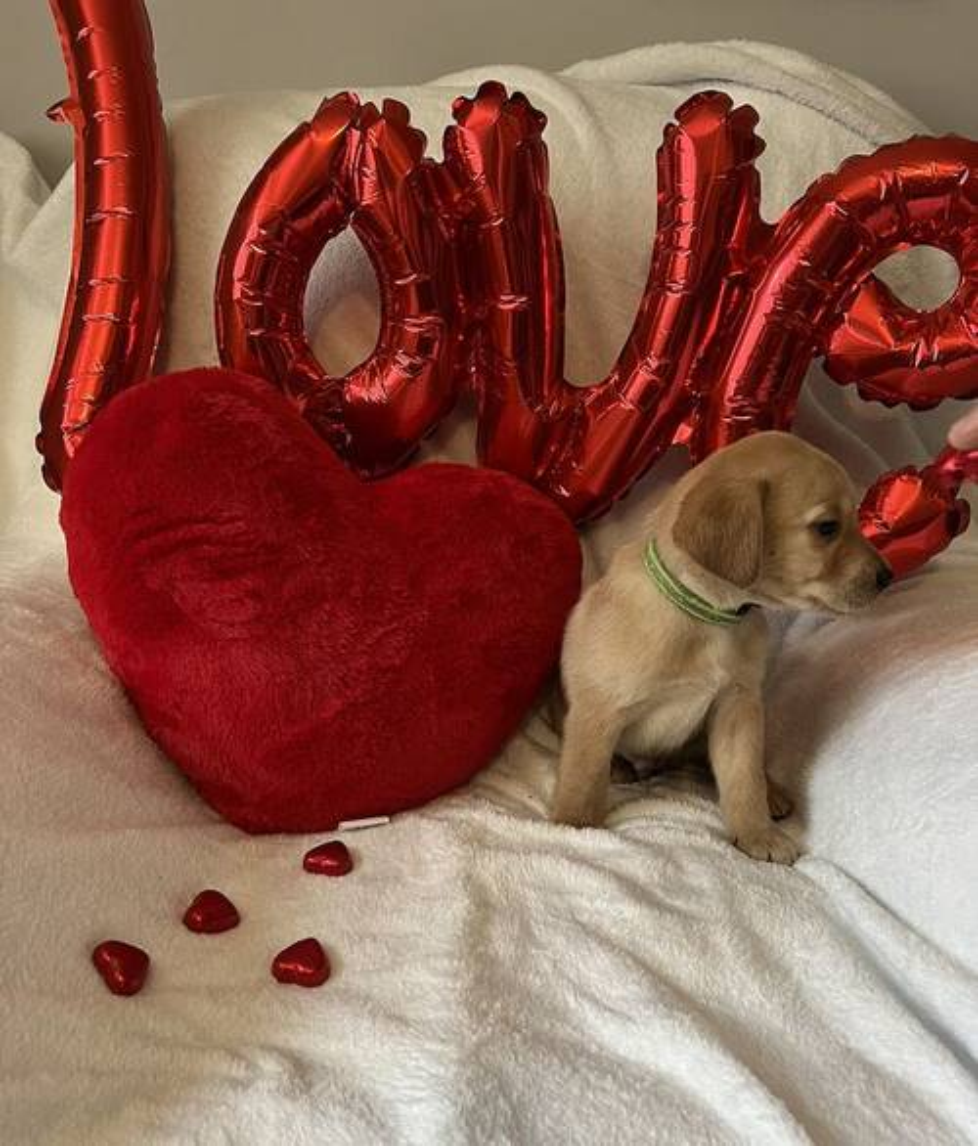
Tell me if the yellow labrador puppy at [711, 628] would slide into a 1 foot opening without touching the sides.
yes

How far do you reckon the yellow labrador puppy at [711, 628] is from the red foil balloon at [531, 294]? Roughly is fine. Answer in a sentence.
The actual distance between the yellow labrador puppy at [711, 628] and the red foil balloon at [531, 294] is close to 1 foot.

